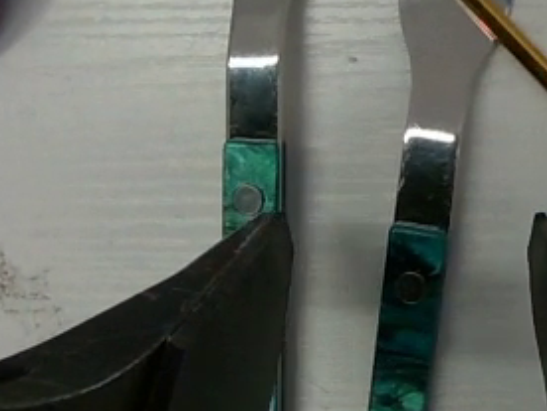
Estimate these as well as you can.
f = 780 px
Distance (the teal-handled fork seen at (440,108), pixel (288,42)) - 0.036 meters
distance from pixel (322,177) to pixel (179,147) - 0.033 meters
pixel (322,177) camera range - 0.168 meters
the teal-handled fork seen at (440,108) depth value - 0.156 meters
